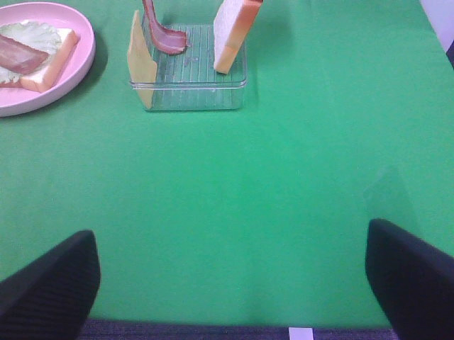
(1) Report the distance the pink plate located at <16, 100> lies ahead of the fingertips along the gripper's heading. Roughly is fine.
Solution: It's 0.34 metres.
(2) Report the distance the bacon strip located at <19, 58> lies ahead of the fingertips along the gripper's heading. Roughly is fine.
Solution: It's 0.37 metres.
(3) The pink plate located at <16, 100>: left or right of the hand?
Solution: Left!
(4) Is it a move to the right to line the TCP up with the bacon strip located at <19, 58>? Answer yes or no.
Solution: no
